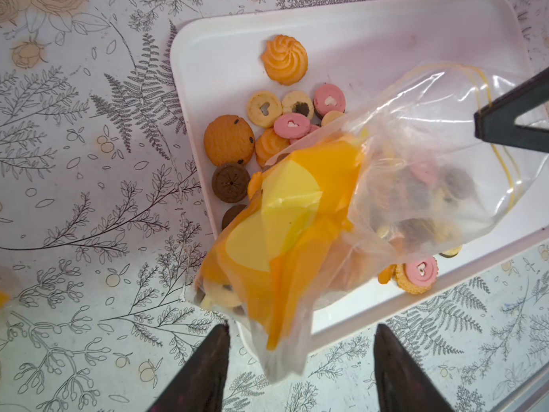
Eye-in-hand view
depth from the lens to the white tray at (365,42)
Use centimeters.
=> It's about 26.5 centimetres away.
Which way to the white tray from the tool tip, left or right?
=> Confirmed: right.
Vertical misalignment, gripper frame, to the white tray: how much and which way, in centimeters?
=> Looks like 8.5 centimetres up.
